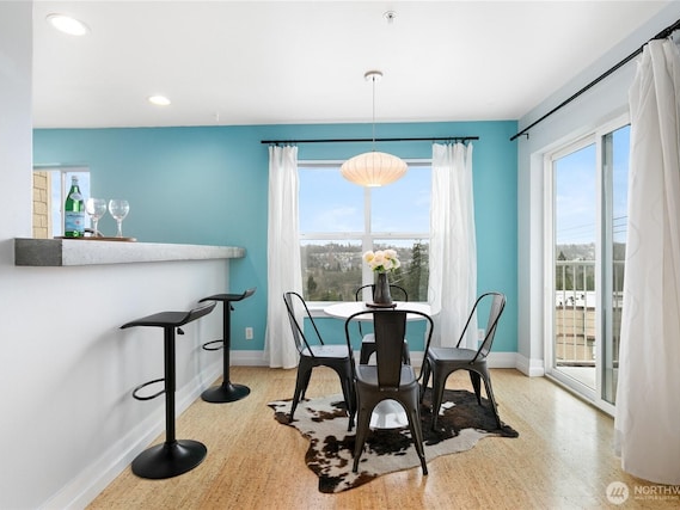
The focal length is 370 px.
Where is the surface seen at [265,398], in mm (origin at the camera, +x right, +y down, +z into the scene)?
(-605, 1166, 2992)

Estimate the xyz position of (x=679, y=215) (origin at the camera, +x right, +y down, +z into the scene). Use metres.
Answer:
(1.69, -0.20, 1.87)

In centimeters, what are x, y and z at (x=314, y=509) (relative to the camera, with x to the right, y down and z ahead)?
(-12, 117, 170)

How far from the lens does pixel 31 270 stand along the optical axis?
1.44 m

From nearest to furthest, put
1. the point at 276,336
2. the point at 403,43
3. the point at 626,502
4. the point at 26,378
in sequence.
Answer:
the point at 26,378 < the point at 626,502 < the point at 403,43 < the point at 276,336

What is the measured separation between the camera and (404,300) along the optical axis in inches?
153

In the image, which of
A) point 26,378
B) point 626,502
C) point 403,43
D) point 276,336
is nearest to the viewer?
point 26,378

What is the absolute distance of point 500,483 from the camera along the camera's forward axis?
75.2 inches

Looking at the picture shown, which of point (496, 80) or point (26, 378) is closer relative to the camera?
point (26, 378)

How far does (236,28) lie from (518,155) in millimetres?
2906

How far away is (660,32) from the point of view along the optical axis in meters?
2.01

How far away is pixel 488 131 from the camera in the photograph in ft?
12.4

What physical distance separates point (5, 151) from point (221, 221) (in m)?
2.55

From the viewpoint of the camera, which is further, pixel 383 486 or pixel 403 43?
pixel 403 43

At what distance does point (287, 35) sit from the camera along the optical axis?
2.27 m

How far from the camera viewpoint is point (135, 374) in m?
2.17

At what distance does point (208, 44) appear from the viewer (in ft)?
7.74

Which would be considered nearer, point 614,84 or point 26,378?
point 26,378

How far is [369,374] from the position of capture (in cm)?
212

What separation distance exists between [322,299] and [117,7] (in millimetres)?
2891

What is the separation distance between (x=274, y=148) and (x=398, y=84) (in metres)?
1.43

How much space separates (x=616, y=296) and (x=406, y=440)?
5.90 ft

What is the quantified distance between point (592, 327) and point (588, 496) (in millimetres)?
1690
